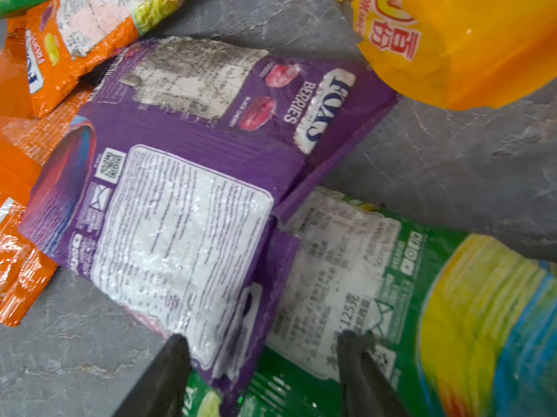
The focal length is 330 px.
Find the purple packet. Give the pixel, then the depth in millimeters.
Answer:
(184, 187), 118 millimeters

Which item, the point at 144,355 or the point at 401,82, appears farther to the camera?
the point at 144,355

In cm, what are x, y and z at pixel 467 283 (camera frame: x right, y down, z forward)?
(5.6, 2.0, 10.6)

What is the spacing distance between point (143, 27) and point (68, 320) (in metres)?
0.160

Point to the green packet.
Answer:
(489,314)

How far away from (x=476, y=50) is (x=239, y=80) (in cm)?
8.4

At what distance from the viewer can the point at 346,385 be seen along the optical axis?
9.1cm

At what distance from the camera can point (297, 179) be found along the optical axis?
114 mm

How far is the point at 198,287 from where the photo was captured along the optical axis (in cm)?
11.2

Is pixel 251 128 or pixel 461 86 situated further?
pixel 251 128

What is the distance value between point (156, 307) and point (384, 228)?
8.4cm

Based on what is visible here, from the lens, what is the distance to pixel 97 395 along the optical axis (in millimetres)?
182

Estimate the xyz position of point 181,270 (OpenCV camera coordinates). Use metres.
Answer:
(-0.034, 0.019, 0.115)

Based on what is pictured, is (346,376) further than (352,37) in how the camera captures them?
No

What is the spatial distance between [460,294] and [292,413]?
0.062m

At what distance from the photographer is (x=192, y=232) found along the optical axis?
4.52 inches

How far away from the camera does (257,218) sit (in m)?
0.109

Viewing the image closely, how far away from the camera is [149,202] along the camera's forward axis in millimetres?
121

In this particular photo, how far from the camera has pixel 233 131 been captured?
121 millimetres
